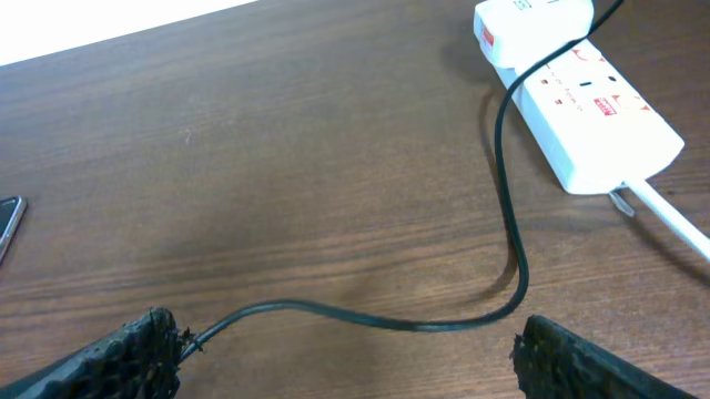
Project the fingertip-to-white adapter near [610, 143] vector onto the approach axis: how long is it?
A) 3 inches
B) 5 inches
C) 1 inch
B
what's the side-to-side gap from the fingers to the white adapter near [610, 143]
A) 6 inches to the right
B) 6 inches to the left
A
